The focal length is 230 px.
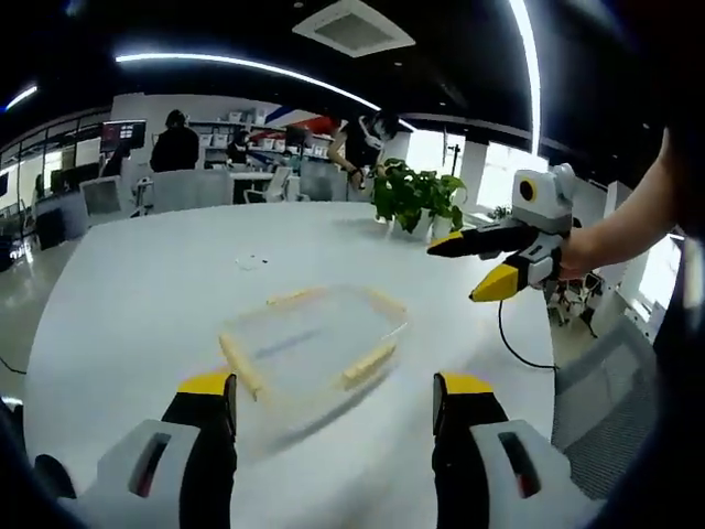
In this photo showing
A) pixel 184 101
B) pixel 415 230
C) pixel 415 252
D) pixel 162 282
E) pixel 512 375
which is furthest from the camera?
pixel 184 101

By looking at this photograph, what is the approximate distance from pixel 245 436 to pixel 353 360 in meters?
0.156

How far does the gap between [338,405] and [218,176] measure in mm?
1340

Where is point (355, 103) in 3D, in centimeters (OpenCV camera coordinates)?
(21.7, -388.4, 455.1)

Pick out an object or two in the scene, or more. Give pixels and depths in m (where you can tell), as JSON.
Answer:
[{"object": "potted plant", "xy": [419, 198], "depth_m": 0.728}, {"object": "clear plastic food container", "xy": [314, 344]}, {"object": "white counter", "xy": [132, 298]}]

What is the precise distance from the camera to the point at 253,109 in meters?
4.494

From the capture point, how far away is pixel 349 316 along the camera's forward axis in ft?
1.150

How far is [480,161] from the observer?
467.5 centimetres

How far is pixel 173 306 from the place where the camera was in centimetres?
27.8

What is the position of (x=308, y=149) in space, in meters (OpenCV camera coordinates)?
(-0.831, -2.632, 4.724)

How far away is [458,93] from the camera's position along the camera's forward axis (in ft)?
9.853

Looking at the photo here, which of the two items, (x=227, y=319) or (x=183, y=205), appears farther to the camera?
(x=183, y=205)

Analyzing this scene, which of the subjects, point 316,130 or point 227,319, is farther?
point 316,130

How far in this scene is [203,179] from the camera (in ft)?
3.491

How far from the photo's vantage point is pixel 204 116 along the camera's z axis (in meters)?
3.783

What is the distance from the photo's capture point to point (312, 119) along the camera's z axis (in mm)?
5105

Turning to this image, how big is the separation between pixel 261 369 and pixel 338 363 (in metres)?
0.090

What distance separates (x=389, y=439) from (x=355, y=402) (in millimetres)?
53
